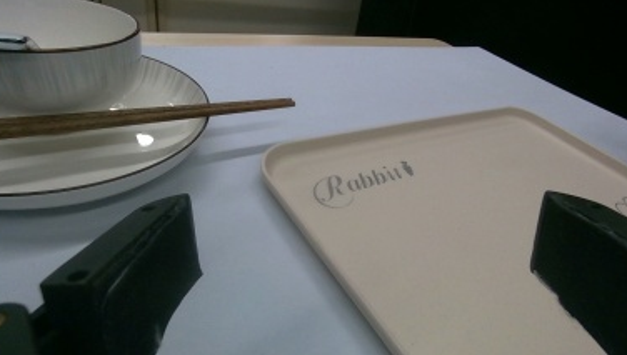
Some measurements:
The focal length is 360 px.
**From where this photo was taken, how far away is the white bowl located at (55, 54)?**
0.190 m

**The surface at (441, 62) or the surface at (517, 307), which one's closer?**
the surface at (517, 307)

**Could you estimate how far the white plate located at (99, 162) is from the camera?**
0.231 m

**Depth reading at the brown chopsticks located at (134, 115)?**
0.225 m

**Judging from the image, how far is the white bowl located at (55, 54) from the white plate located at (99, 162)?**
0.068 m

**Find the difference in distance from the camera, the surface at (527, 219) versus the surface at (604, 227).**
0.211 m

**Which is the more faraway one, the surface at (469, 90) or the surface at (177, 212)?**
the surface at (469, 90)

